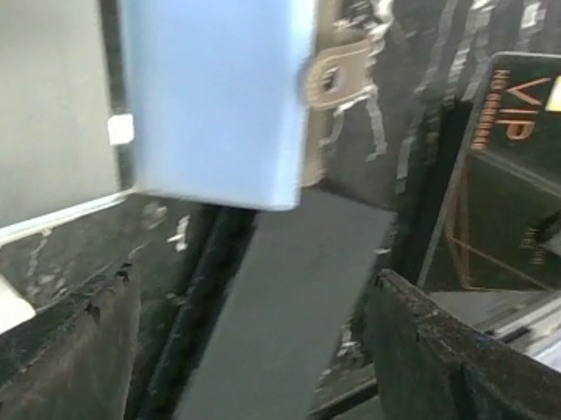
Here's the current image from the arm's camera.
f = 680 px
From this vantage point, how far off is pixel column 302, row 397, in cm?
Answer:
Roughly 36.2 cm from the viewpoint.
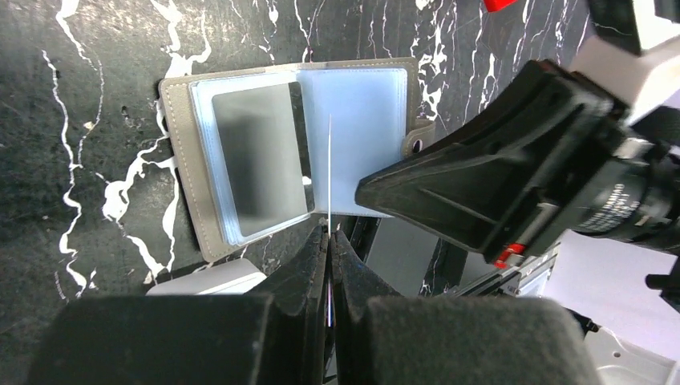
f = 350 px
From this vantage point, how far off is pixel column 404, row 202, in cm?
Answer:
Roughly 20.5 cm from the viewpoint.
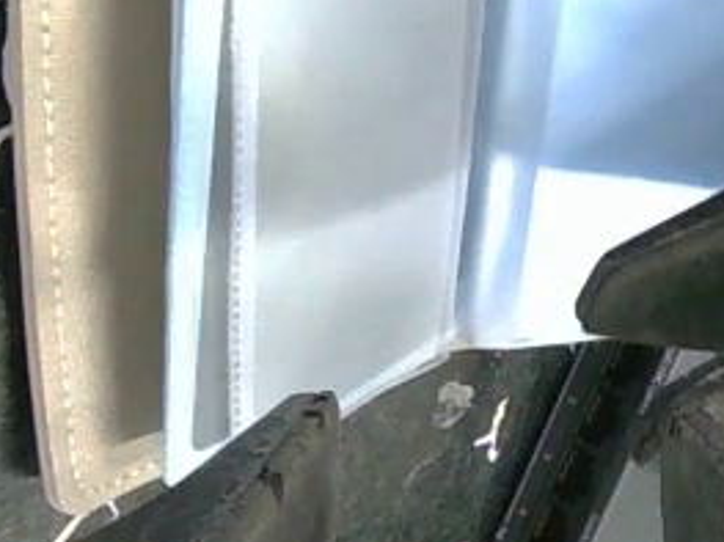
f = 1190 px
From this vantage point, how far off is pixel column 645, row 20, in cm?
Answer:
Roughly 20.4 cm from the viewpoint.
